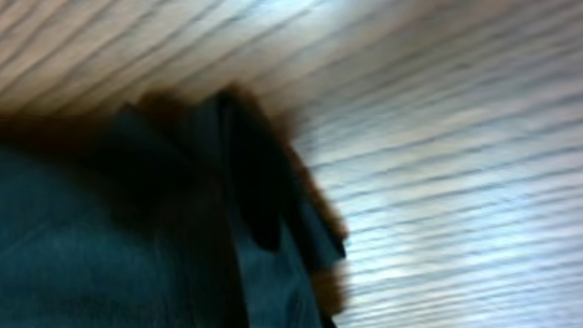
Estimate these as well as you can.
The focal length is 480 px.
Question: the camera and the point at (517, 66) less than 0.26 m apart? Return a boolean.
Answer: True

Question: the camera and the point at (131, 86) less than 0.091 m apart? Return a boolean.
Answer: False

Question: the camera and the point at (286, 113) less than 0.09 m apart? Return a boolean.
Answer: False

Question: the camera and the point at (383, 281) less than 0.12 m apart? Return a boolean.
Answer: False

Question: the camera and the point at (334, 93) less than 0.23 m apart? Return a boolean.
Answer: True

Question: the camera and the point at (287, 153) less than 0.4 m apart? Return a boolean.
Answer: True

